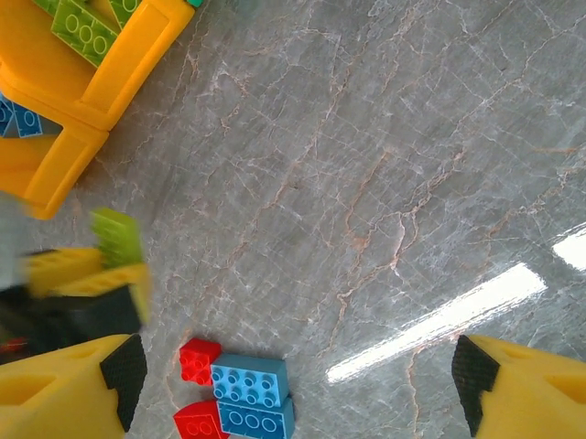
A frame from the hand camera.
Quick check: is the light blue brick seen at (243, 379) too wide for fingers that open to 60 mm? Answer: no
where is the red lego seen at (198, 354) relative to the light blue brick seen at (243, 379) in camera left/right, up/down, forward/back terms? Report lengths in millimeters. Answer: 42 mm to the left, 15 mm up, 14 mm forward
